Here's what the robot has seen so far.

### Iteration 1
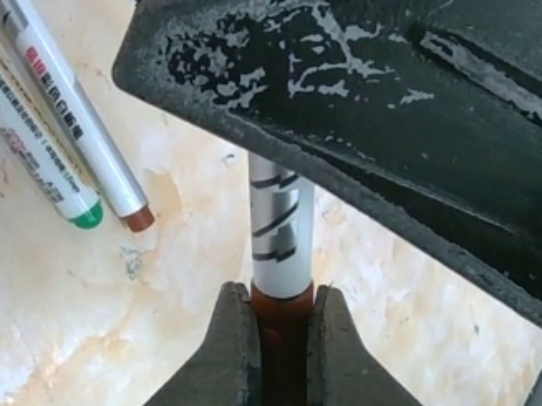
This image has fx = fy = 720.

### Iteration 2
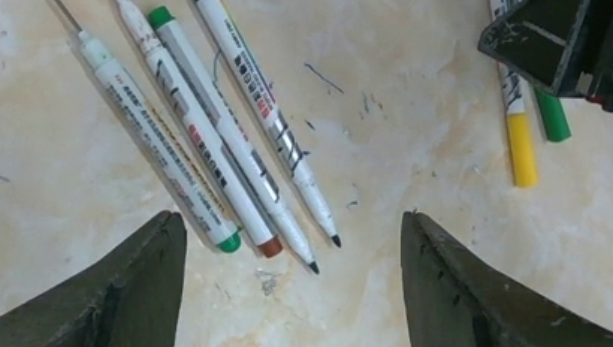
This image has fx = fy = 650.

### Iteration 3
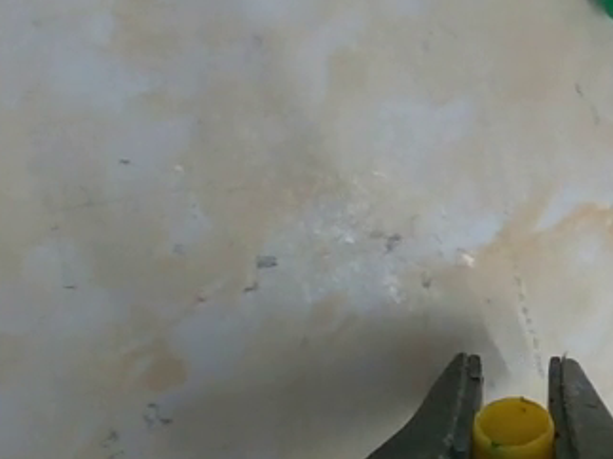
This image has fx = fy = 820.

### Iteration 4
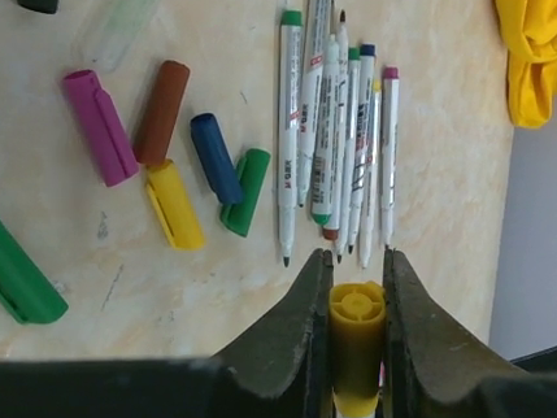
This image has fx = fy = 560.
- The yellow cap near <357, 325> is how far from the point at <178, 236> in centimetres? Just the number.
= 14.5
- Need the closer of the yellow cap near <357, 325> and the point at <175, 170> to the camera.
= yellow cap near <357, 325>
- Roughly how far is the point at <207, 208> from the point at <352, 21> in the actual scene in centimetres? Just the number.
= 15.4
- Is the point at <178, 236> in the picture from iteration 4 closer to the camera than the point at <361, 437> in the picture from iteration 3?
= No
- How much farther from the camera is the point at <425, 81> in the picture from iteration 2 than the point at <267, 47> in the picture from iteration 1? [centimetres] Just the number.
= 26.0
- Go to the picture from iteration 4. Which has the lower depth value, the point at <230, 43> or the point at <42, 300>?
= point at <42, 300>
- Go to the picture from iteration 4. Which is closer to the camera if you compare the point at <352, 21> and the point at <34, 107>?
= point at <34, 107>
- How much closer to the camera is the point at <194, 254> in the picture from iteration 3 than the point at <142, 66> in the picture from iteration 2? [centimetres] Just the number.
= 13.9
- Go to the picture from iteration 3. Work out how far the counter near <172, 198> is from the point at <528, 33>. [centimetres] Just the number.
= 6.9
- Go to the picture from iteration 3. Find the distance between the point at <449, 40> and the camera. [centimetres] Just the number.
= 14.2
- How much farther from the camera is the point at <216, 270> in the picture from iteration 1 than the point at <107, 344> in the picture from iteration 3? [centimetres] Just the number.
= 14.2
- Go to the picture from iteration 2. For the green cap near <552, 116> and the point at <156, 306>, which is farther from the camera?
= green cap near <552, 116>
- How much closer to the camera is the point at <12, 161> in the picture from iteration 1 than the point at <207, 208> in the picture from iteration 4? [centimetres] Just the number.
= 5.1
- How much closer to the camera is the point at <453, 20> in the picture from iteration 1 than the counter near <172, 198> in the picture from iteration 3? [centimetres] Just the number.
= 4.5
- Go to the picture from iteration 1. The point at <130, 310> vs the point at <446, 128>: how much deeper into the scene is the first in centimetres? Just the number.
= 14.8
